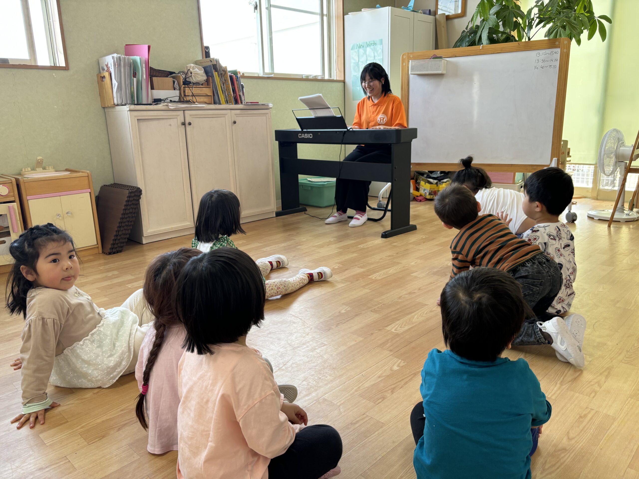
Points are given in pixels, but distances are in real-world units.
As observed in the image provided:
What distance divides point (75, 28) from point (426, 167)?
9.39ft

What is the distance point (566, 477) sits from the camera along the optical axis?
1.15 m

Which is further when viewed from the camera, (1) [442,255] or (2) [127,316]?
(1) [442,255]

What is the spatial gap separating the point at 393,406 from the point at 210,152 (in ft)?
8.89

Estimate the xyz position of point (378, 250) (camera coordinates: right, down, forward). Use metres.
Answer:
(0.39, 0.07, 3.13)

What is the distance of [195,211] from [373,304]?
1924 millimetres

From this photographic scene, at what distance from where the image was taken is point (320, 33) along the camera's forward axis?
4996 millimetres

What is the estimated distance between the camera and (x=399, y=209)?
3508mm

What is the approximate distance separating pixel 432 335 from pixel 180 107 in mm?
2470

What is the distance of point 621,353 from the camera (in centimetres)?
174

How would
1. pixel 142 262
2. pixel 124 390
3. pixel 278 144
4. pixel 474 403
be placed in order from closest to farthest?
1. pixel 474 403
2. pixel 124 390
3. pixel 142 262
4. pixel 278 144

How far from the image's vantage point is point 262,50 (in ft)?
14.5

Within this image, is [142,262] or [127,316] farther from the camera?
[142,262]

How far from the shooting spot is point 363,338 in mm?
1914

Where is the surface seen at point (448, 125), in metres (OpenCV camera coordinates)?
(1.09, -0.97, 4.03)

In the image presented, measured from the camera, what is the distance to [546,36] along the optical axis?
159 inches

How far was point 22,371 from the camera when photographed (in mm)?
1409

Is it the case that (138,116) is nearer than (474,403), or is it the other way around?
(474,403)

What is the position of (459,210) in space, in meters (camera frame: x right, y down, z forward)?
(0.54, -0.11, 1.83)

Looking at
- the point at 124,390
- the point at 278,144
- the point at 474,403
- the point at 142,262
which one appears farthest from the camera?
the point at 278,144

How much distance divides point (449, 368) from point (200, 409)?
0.48m

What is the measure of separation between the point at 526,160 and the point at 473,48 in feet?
3.26

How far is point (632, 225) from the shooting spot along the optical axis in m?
3.71
